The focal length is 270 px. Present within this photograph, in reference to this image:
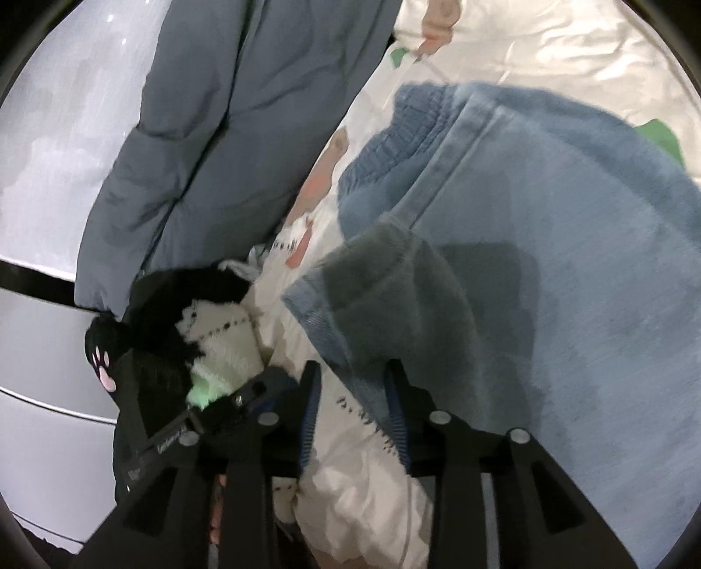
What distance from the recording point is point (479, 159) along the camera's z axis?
0.13 m

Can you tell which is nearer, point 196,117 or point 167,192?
point 196,117

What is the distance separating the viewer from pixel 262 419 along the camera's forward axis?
0.247ft

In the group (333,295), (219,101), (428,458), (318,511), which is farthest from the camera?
(219,101)

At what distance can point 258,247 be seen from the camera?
535 millimetres

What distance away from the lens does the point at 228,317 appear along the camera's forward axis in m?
0.46

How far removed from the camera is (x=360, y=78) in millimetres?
336

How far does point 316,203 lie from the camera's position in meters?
0.40

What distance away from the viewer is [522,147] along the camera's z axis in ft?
0.37

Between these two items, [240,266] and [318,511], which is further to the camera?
[240,266]

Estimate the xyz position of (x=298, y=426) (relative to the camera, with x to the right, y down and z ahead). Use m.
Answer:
(-0.016, 0.040, 0.075)

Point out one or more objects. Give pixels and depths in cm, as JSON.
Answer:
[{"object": "folded hem", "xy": [377, 307], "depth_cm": 12.3}, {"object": "black-and-white fluffy garment", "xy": [210, 332], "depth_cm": 42.4}]

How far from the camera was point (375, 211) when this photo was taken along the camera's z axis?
0.18 m

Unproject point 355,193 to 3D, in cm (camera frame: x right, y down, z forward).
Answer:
(0.4, -8.1, 20.0)

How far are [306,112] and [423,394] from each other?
444 millimetres

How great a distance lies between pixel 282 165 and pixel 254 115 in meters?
0.11

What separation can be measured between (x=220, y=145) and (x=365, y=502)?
0.56 m

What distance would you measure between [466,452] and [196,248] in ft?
1.92
